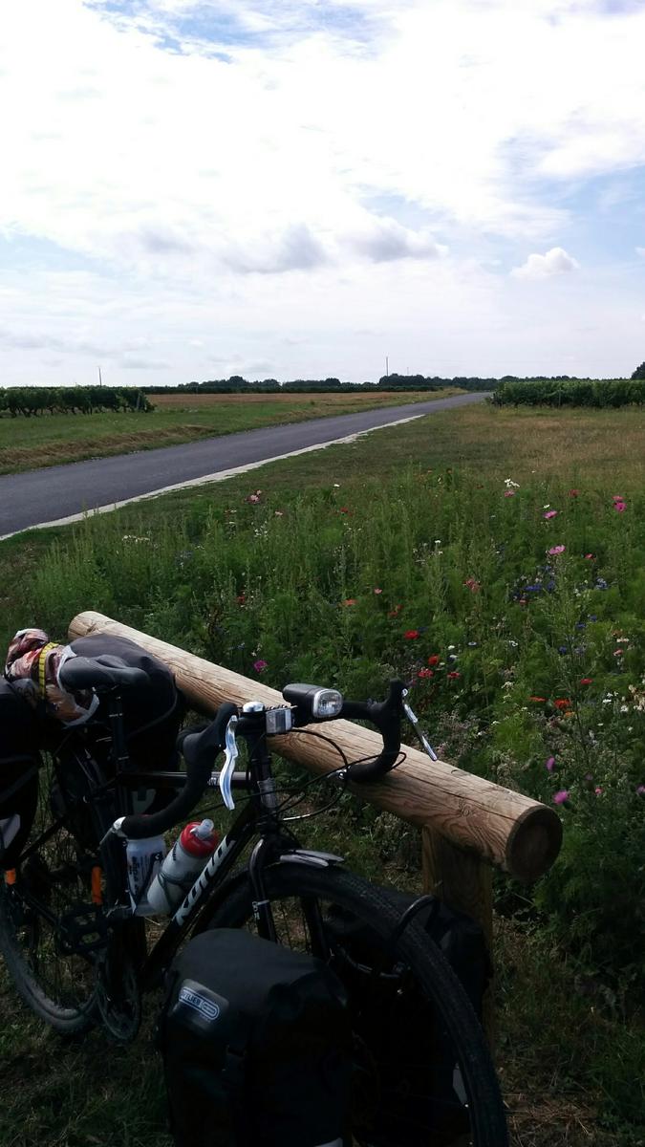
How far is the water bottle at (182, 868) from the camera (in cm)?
248.8
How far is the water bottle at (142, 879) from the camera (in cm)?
271.7
